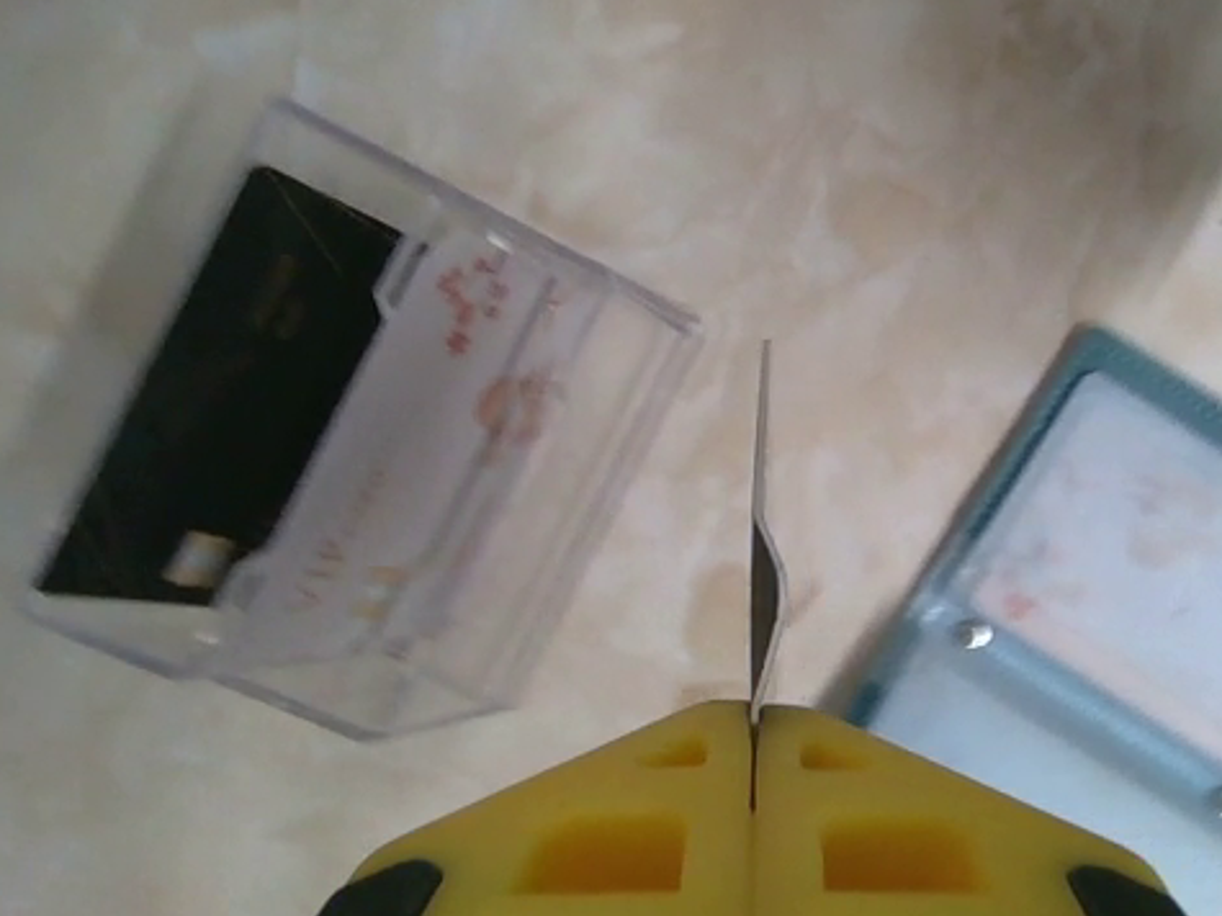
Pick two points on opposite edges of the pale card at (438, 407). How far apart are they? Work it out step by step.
True size: about 9.0 cm
Opposite edges: (311, 658), (515, 256)
Apparent size = sqrt((515 - 311)^2 + (658 - 256)^2) = 451 px
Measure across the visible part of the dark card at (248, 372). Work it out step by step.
True size: about 8.4 cm
Opposite edges: (130, 599), (338, 202)
Apparent size = sqrt((338 - 130)^2 + (599 - 202)^2) = 448 px
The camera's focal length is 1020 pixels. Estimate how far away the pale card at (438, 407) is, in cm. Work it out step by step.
Depth = focal length * true size / apparent size = 1020 * 9.0 / 451 = 20.4 cm
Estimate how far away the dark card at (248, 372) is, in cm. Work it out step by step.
Depth = focal length * true size / apparent size = 1020 * 8.4 / 448 = 19.1 cm
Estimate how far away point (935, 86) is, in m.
0.24
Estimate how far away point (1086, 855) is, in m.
0.07
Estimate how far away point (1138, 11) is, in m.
0.24
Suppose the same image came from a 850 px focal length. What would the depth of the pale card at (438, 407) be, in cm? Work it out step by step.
Depth = focal length * true size / apparent size = 850 * 9.0 / 451 = 17.0 cm
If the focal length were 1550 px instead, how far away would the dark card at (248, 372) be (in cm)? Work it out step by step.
Depth = focal length * true size / apparent size = 1550 * 8.4 / 448 = 29.1 cm
